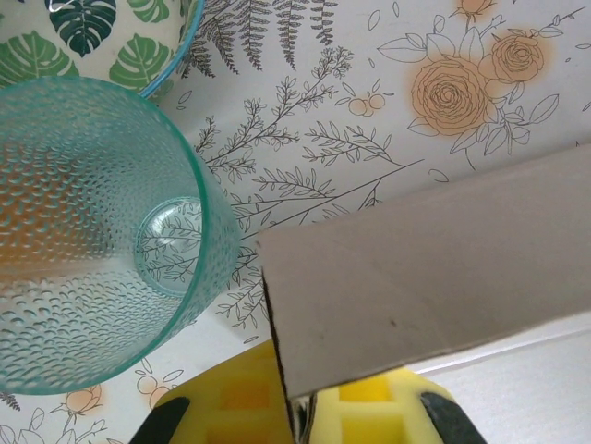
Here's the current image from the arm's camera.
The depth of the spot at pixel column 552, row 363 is 16.4 cm.
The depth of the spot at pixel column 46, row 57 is 18.3 cm.
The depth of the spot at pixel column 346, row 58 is 19.1 cm.
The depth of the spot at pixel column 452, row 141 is 18.4 cm.
